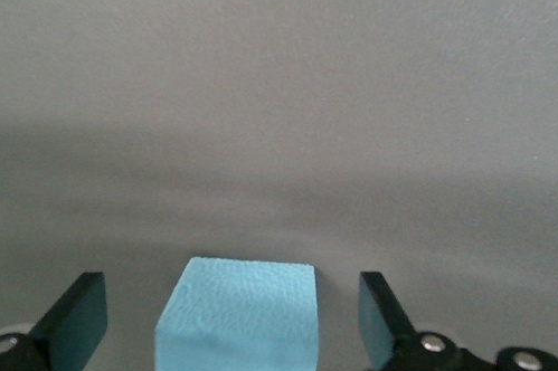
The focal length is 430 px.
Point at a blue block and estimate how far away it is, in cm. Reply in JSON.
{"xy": [238, 325], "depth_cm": 15.8}
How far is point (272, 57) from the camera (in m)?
0.192
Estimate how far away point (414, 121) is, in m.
0.192
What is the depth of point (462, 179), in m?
0.194
